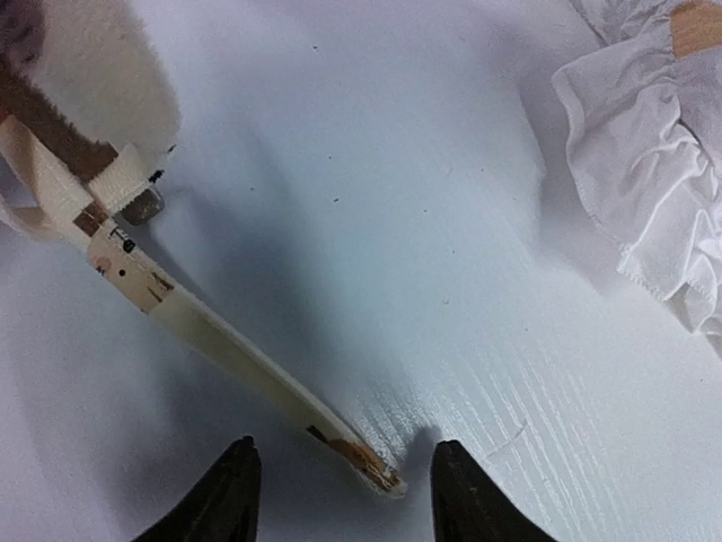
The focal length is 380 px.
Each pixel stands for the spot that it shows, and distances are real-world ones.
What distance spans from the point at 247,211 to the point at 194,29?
4.29 inches

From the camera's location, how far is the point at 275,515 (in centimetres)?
9.3

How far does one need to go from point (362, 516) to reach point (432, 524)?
0.021 m

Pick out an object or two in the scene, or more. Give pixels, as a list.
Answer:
- tie string [226, 344]

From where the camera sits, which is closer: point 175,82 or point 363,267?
point 363,267

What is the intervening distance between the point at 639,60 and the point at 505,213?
8.3cm

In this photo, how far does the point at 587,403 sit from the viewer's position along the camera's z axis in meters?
0.103

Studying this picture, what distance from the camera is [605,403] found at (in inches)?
4.06

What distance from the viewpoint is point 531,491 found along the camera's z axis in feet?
0.311

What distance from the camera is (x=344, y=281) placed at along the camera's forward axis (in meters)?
0.115

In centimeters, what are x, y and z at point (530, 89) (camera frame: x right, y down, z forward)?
(7.8, -7.6, 14.2)

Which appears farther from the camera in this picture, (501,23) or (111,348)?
(501,23)

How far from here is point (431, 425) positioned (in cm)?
10.2

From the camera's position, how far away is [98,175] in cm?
8.3

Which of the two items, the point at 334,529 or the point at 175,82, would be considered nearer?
the point at 334,529

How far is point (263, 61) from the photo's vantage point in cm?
14.3

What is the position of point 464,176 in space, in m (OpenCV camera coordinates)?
(0.039, -0.031, 0.127)

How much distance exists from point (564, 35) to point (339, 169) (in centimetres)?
15.3
